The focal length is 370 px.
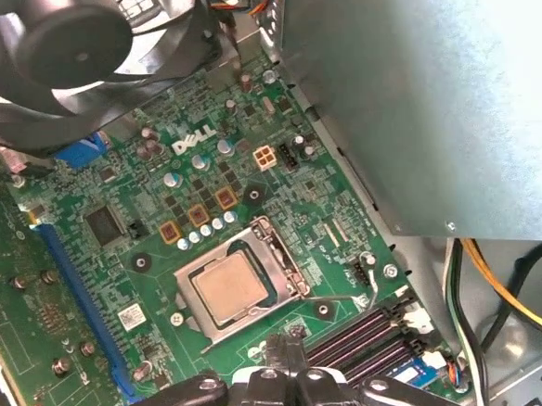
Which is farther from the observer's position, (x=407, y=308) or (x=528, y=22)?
(x=407, y=308)

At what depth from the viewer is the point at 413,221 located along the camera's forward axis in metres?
0.179

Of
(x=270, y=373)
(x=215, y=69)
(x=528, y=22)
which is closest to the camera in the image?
(x=528, y=22)

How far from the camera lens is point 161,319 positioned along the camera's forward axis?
20.5cm

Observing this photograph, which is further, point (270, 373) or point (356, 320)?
point (356, 320)

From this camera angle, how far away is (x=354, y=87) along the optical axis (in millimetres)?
156

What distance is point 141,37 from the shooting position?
0.503ft

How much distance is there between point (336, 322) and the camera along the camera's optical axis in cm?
20.6

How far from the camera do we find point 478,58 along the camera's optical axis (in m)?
0.085

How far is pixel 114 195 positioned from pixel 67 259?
0.146 ft

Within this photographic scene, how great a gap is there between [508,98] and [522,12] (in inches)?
0.71

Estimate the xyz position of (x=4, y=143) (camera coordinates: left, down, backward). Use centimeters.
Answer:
(9.9, -2.2, -13.2)

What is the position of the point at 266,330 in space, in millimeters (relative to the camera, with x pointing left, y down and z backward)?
(2, 71, -205)

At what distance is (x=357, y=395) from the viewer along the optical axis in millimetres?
96

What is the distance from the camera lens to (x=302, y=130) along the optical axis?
0.706ft

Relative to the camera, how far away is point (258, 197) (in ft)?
0.692

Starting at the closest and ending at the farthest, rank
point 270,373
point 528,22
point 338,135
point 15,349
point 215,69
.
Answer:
point 528,22 < point 270,373 < point 15,349 < point 215,69 < point 338,135

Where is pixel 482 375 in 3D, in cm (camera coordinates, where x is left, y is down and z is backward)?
(-11.2, 9.2, -19.5)

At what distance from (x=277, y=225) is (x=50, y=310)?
121mm

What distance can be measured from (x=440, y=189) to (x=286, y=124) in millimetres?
103

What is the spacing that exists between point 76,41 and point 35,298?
0.391 feet

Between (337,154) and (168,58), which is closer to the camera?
(168,58)

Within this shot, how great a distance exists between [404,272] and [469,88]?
0.478 ft
